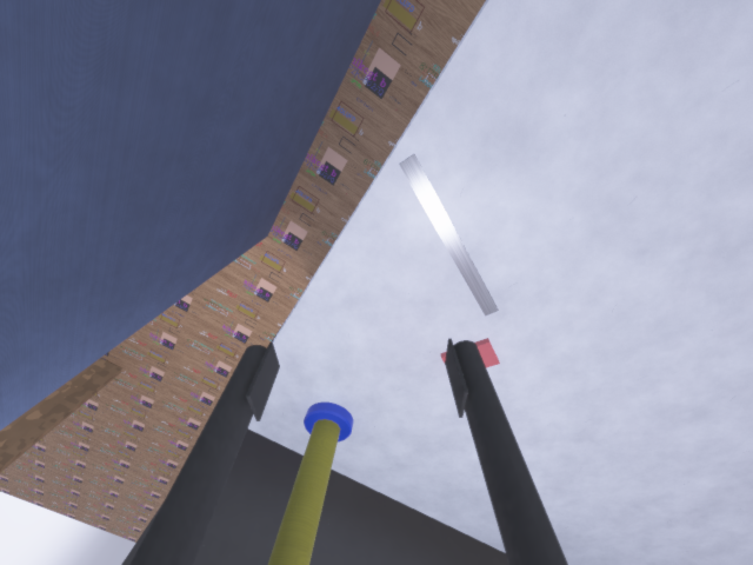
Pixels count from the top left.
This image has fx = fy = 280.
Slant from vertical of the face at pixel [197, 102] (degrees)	0°
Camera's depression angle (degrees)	61°
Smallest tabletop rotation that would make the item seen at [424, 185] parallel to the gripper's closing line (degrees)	59°
